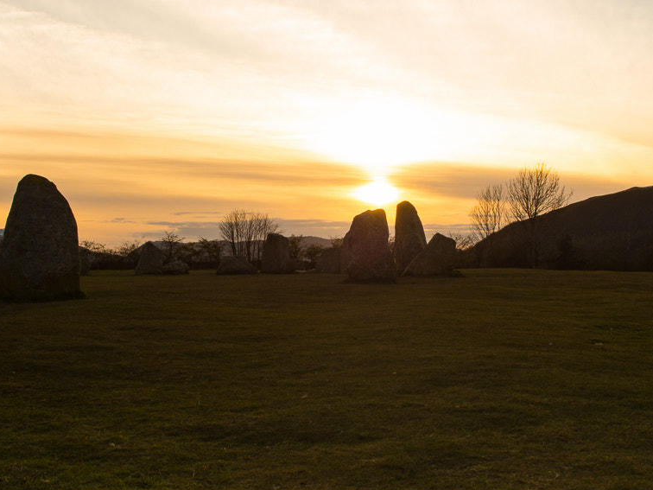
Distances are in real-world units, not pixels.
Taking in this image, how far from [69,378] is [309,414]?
3467mm

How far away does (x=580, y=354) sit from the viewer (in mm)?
11396

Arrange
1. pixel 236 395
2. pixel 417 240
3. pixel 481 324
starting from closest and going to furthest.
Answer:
1. pixel 236 395
2. pixel 481 324
3. pixel 417 240

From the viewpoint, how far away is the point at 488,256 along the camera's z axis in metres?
55.0

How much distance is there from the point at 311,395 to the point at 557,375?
3386mm

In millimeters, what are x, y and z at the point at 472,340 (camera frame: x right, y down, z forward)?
(2543, 1656, 12587)

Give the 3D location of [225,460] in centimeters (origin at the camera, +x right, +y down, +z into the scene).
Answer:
(-87, 190, 659)

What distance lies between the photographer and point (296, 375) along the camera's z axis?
9.98 m

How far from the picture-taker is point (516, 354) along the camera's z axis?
11195 mm

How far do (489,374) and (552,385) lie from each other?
0.87 m

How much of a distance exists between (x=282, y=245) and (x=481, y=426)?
27.5 meters

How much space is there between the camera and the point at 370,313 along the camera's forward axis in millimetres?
17075

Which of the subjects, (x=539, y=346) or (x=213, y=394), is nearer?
(x=213, y=394)

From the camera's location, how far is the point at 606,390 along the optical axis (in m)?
8.99

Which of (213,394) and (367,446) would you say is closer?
(367,446)

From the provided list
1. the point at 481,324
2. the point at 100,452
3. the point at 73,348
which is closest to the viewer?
the point at 100,452

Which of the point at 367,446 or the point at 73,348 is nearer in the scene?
the point at 367,446

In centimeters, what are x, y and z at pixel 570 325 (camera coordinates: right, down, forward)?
(503, 166, 1492)

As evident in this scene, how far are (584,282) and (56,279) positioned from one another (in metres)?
19.1

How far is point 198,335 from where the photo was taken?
1304 cm

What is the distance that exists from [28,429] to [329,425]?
2971 millimetres

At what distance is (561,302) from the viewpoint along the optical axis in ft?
65.1

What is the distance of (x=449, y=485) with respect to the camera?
19.1 ft
